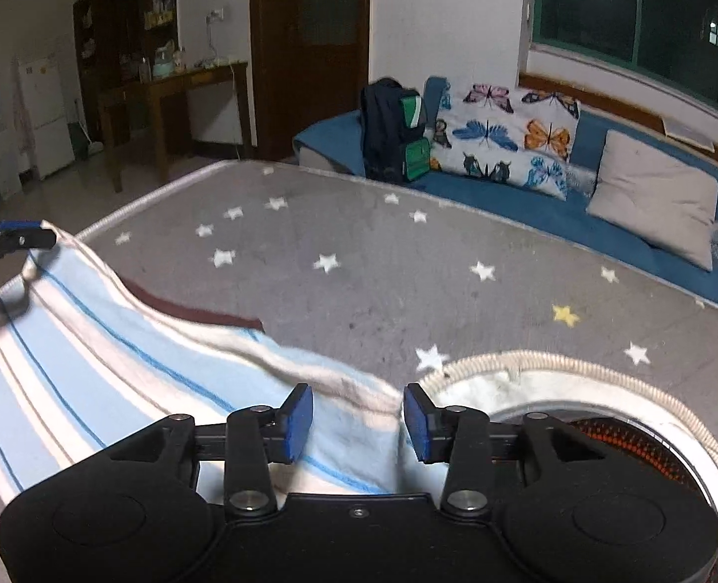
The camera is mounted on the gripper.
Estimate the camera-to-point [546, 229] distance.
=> 1.08 metres
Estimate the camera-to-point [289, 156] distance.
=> 2.52 metres
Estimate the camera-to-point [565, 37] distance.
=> 1.61 metres
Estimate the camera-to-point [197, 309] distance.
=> 0.27 metres
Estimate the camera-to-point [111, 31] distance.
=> 2.59 metres
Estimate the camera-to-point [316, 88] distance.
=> 2.18 metres
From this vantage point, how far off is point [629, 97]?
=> 1.45 metres
